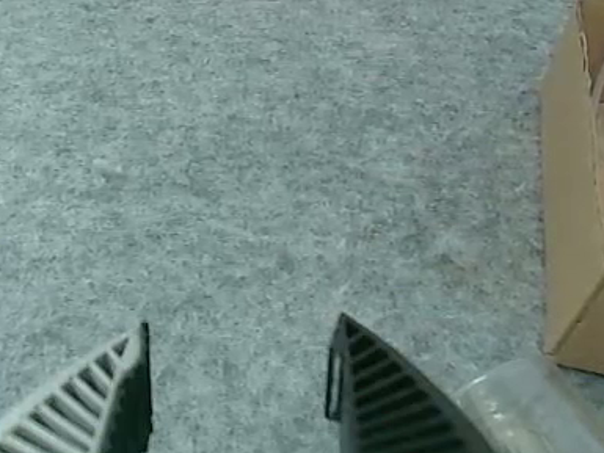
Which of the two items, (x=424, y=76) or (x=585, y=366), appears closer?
(x=585, y=366)

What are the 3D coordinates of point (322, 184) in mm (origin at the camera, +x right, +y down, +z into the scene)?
(8, -17, 287)

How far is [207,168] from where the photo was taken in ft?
0.934

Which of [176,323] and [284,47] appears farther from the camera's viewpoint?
[284,47]

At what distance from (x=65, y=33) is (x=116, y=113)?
0.221 ft

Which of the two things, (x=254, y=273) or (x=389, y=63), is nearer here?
(x=254, y=273)

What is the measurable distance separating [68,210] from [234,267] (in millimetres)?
68

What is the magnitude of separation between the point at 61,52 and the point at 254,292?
0.164m

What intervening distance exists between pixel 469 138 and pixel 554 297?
3.56 inches

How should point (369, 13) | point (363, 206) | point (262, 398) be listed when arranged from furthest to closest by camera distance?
point (369, 13) > point (363, 206) > point (262, 398)

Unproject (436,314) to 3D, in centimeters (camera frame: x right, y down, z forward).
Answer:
(4.7, 3.1, 25.3)

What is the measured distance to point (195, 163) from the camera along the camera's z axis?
0.285m

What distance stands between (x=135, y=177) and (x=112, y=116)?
1.55 inches

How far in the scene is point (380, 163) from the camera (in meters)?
0.298

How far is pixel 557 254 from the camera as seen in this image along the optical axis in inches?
10.22

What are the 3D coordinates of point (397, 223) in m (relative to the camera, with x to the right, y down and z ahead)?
(0.037, -0.001, 0.278)

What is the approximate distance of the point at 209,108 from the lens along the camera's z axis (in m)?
0.309

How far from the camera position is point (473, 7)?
38.9 centimetres

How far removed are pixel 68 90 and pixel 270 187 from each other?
0.352ft

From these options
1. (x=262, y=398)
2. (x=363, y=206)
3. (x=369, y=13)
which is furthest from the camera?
(x=369, y=13)

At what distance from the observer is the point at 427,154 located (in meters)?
0.307

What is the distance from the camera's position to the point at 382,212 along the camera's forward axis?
28.0 centimetres

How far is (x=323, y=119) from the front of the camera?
12.29 inches
